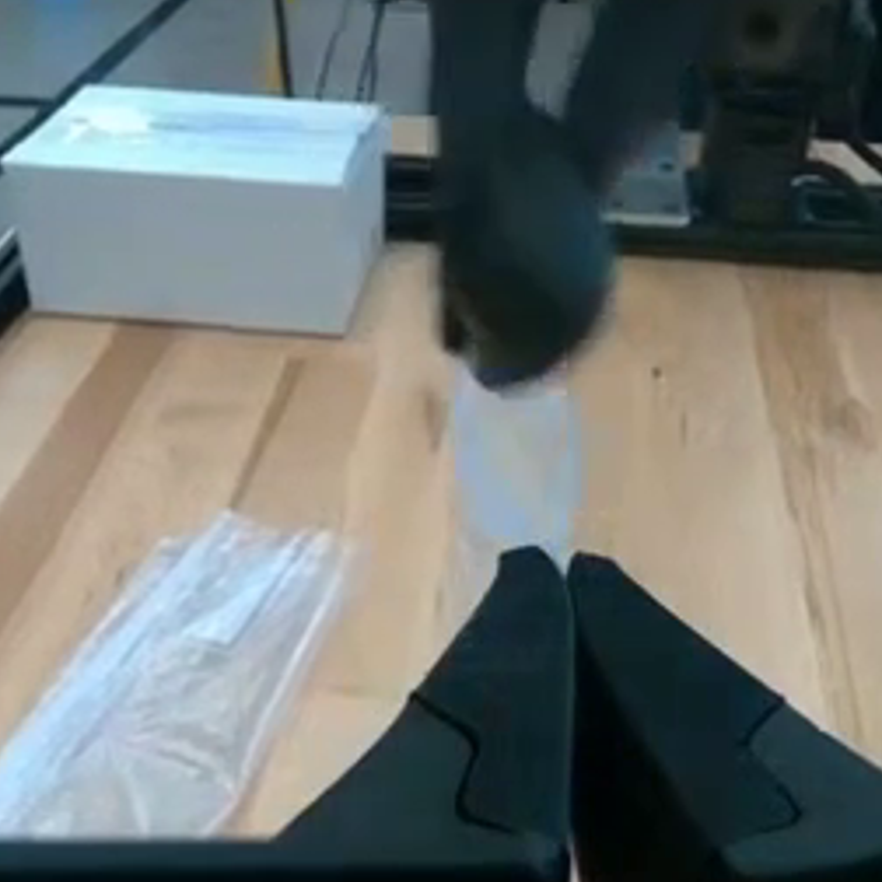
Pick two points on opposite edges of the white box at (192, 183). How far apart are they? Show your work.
True size ≈ 11.5 cm
Endpoints: (182, 319), (199, 96)
Size in the image = √((199 - 182)² + (319 - 96)²) = 224 px
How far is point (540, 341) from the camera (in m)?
0.17
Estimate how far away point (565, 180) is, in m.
0.16
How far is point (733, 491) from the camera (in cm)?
45.8
